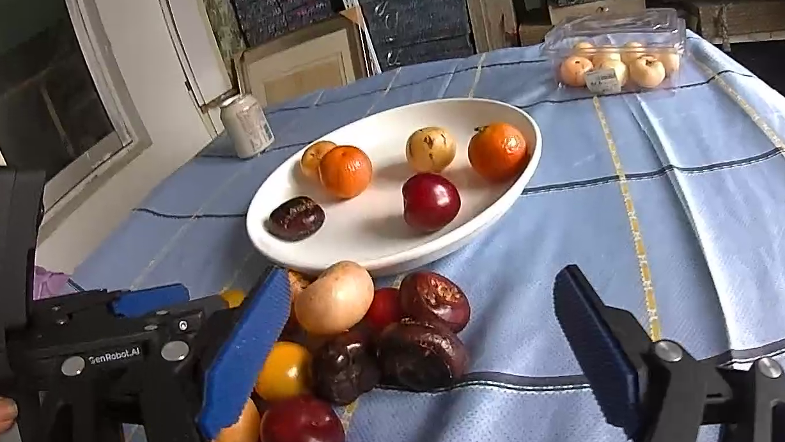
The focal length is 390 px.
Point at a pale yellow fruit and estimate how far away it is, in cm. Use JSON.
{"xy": [428, 147], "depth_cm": 32.5}
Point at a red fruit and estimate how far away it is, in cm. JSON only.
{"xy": [300, 430], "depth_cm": 13.9}
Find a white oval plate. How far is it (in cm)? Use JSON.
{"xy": [364, 231], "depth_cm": 30.2}
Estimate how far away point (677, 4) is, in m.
1.080
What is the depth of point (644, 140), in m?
0.307
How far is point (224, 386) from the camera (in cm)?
6.9
